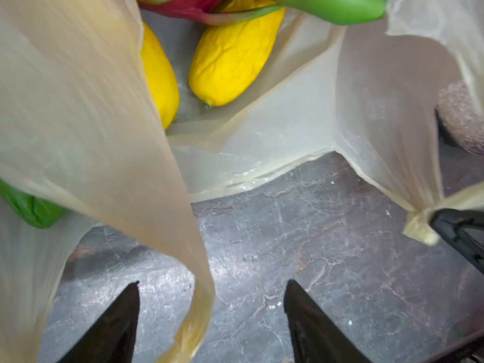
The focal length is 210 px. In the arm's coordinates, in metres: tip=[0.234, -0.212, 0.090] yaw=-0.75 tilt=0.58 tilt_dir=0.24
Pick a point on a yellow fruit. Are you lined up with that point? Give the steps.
Yellow fruit: pixel (234, 47)
Going straight down, the gripper lands at: (178, 240)
Offset right in the image ≈ 0.027 m
Offset up in the image ≈ 0.125 m
Image right, in the arm's axes = (cos(yaw), sin(yaw)) = (cos(-0.75), sin(-0.75)) = (0.732, -0.682)
Image up, in the arm's axes = (-sin(yaw), cos(yaw)) = (0.682, 0.732)
Move = offset right * image right + offset up * image up = 0.027 * (0.732, -0.682) + 0.125 * (0.682, 0.732) = (0.105, 0.073) m
Goal = tip + move = (0.234, -0.212) + (0.105, 0.073) = (0.339, -0.139) m
Length of the move = sqrt(0.105^2 + 0.073^2) = 0.128 m
Lined up (within 0.02 m)? 0.128 >= 0.02, so no
